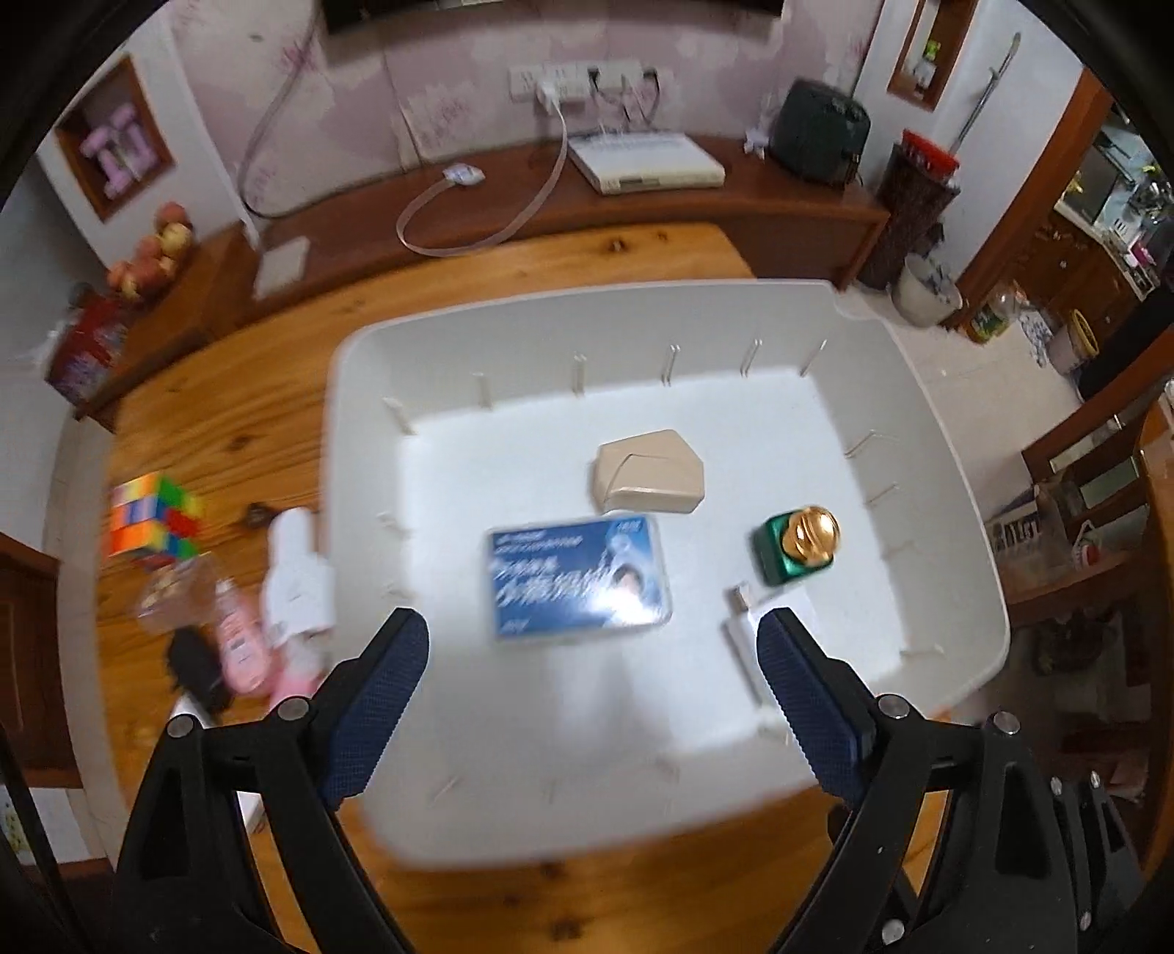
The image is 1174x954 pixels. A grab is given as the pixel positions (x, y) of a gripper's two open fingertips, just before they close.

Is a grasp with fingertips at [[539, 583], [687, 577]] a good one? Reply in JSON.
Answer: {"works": false, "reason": "finger_hits_object"}

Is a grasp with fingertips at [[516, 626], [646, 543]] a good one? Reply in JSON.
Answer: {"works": false, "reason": "too_narrow"}

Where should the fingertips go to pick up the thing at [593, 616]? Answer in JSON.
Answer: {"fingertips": [[569, 517], [584, 655]]}

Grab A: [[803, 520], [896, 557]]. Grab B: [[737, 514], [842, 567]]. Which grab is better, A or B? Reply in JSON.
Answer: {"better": "B", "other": "finger_hits_object"}

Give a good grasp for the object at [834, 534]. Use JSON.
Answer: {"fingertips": [[786, 507], [803, 589]]}

